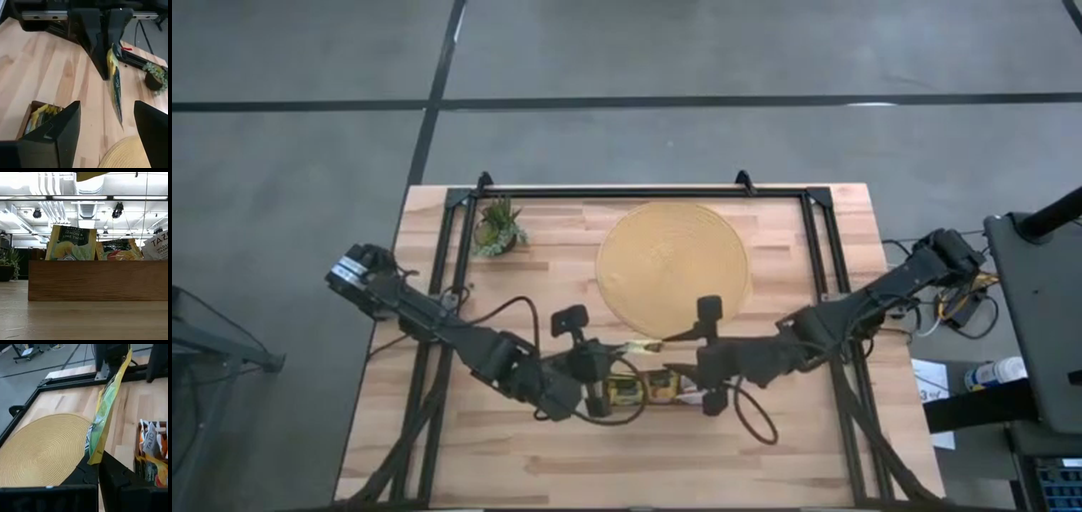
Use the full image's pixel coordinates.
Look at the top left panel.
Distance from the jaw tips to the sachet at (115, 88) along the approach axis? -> 36 millimetres
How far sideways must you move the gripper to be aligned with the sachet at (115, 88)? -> 7 millimetres to the right
